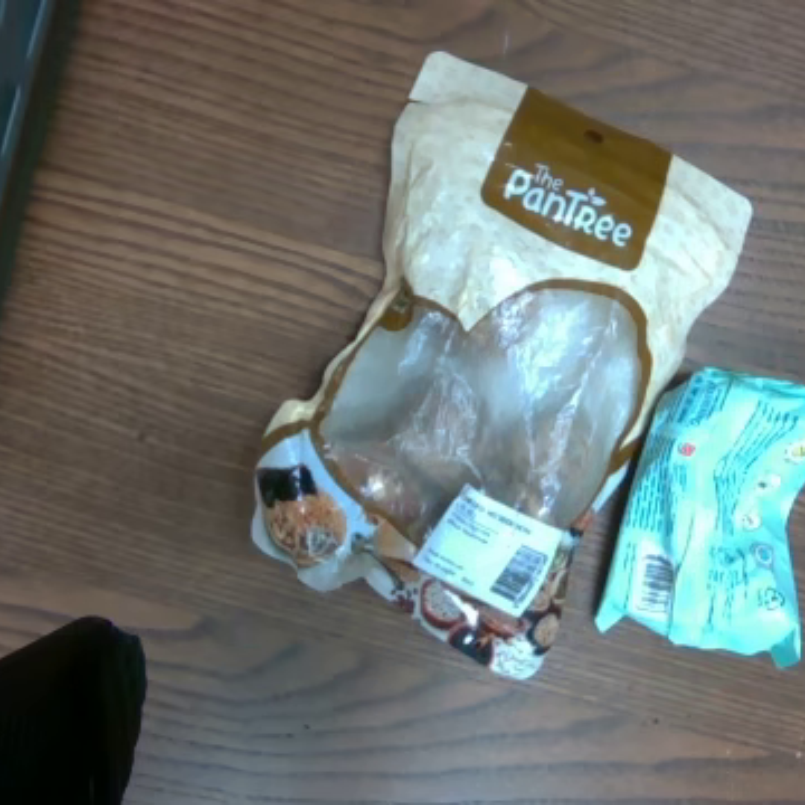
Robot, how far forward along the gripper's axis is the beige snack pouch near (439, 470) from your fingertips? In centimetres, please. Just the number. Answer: 16
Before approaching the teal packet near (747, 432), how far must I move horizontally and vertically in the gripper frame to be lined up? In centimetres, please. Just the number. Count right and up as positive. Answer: (11, -6)
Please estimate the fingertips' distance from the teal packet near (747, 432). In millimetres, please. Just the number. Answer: 219
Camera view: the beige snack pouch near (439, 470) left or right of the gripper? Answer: left
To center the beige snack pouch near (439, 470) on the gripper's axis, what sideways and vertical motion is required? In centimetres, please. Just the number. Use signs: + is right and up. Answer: (-1, -7)
